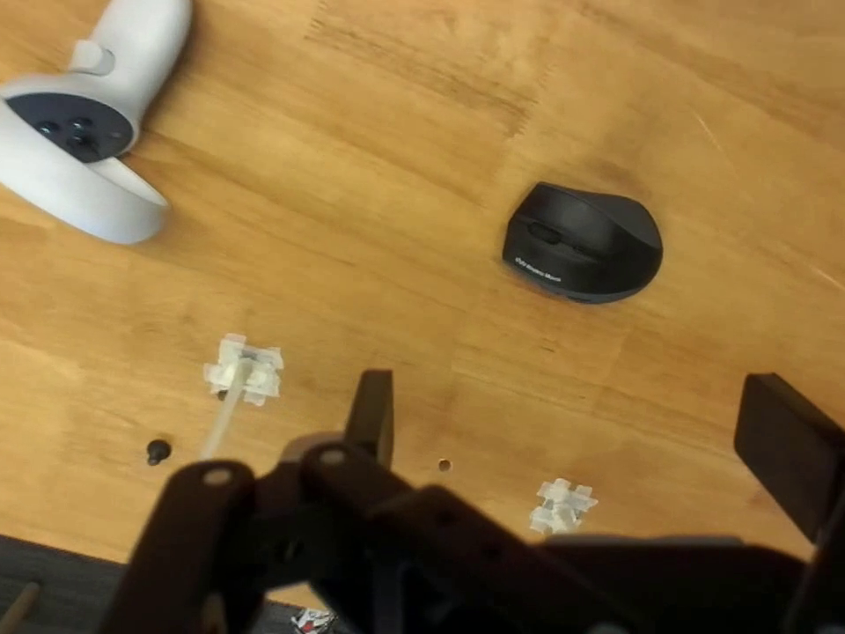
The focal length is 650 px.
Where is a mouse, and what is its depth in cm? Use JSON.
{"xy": [584, 247], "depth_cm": 38.4}
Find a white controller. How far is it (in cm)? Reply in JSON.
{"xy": [71, 108], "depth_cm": 31.8}
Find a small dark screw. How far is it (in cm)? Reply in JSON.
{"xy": [157, 447], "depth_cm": 42.9}
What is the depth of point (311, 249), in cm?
40.0
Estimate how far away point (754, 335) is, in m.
0.454
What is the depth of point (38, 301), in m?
0.395
